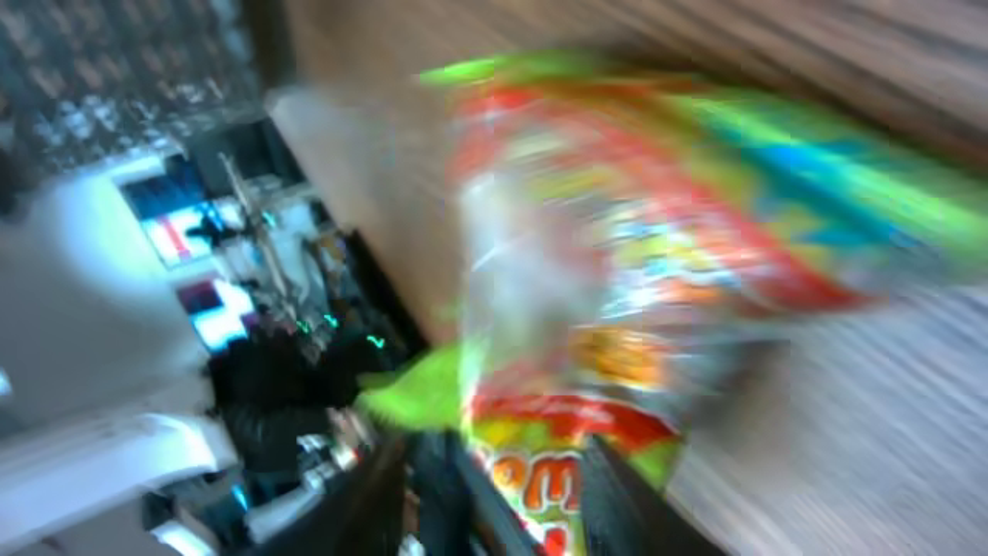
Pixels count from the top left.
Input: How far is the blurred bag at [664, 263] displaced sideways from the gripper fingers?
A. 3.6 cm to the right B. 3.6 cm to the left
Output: A.
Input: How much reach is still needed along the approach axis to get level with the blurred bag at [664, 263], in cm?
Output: 2.3 cm
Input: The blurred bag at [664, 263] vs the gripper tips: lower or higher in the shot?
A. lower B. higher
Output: B.
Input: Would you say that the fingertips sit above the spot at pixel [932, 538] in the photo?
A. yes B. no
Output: A.
